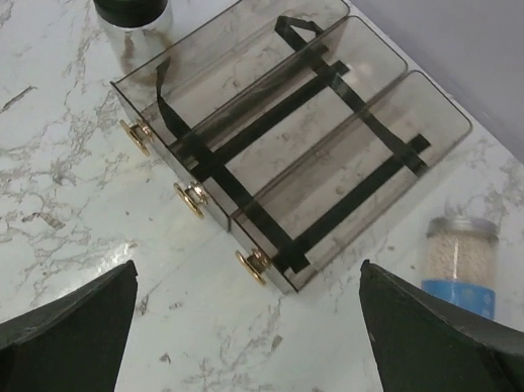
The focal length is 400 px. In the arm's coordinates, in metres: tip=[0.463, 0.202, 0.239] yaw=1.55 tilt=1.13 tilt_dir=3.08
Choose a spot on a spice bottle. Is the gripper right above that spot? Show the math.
Spice bottle: pixel (461, 243)
Where the gripper would land: (229, 304)
Error right in the image ~ 0.198 m
Error up in the image ~ 0.046 m
Image right, in the arm's axes = (cos(yaw), sin(yaw)) = (cos(1.55), sin(1.55)) = (0.021, 1.000)
Image up, in the arm's axes = (-sin(yaw), cos(yaw)) = (-1.000, 0.021)
Move = error right * image right + error up * image up = 0.198 * (0.021, 1.000) + 0.046 * (-1.000, 0.021) = (-0.042, 0.199) m
New position = tip + move = (0.463, 0.202) + (-0.042, 0.199) = (0.421, 0.401) m
Distance to move = sqrt((-0.042)**2 + 0.199**2) = 0.203 m
Lined up (within 0.02 m)? 0.203 >= 0.02, so no
